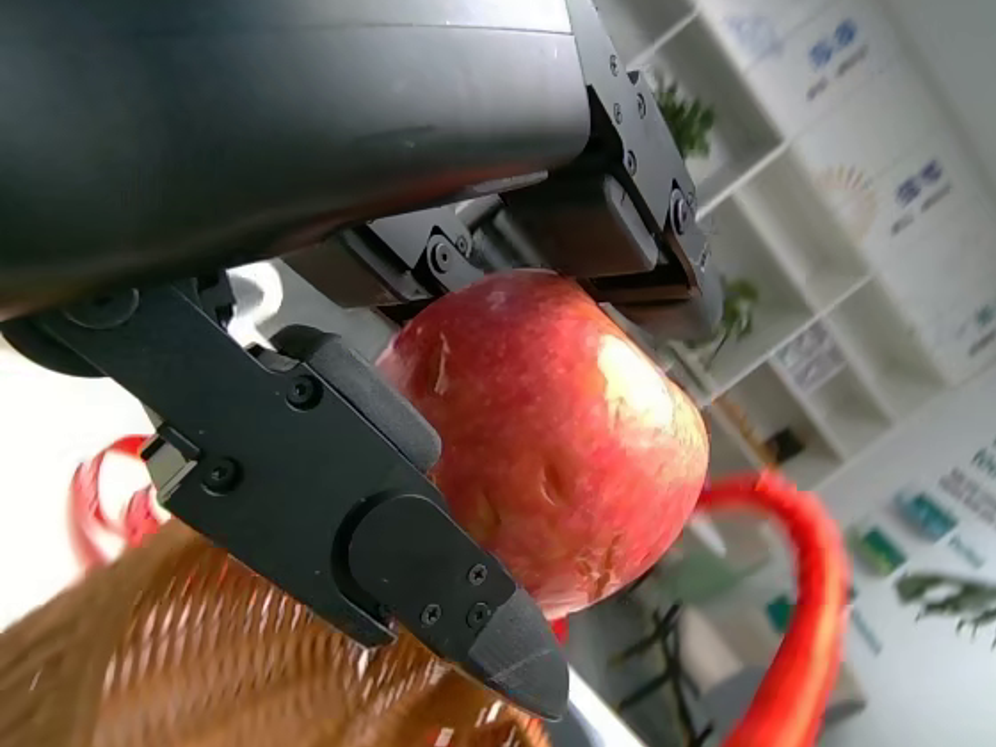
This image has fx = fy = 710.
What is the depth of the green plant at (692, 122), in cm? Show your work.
Real size: about 38.8 cm
Opposite edges: (673, 83), (707, 151)
Size in pixels = sqrt((707 - 673)^2 + (151 - 83)^2) = 76 px
Depth = focal length * real size / size in pixels = 710 * 38.8 / 76 = 362.5 cm
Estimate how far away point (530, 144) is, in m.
0.088
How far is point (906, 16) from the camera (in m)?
3.154
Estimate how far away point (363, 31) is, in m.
0.067
